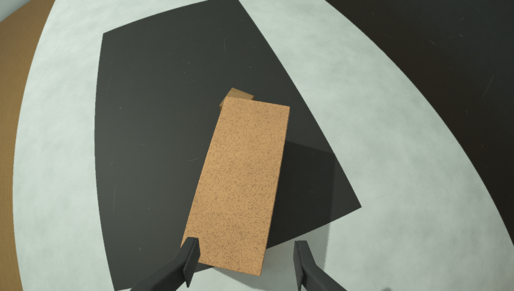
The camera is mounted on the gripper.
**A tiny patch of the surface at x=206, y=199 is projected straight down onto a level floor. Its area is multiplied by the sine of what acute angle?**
approx. 90 deg

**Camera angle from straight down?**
approx. 28 deg

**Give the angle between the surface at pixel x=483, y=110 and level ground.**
approx. 90 deg

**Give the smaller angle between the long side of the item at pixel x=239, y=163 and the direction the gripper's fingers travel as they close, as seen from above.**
approx. 80 deg

